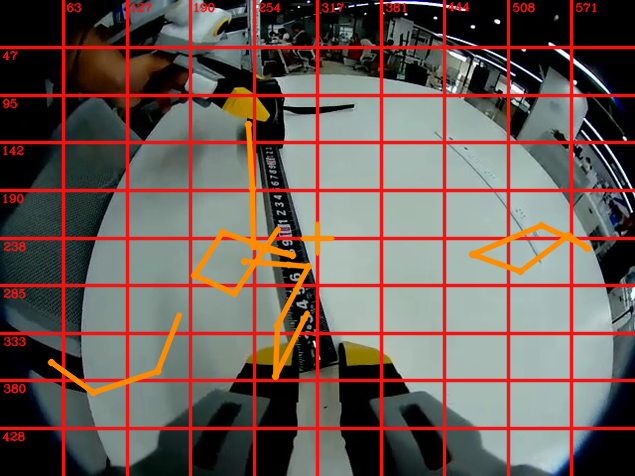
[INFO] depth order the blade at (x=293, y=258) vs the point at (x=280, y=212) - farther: the point at (x=280, y=212)
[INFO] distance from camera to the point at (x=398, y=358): 12 cm
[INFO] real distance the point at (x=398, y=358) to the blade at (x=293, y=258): 10 cm
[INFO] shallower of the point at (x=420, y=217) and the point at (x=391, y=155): the point at (x=420, y=217)
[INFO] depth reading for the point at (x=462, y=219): 19 cm
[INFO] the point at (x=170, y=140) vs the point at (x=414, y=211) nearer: the point at (x=414, y=211)
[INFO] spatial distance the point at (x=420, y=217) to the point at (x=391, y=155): 11 cm
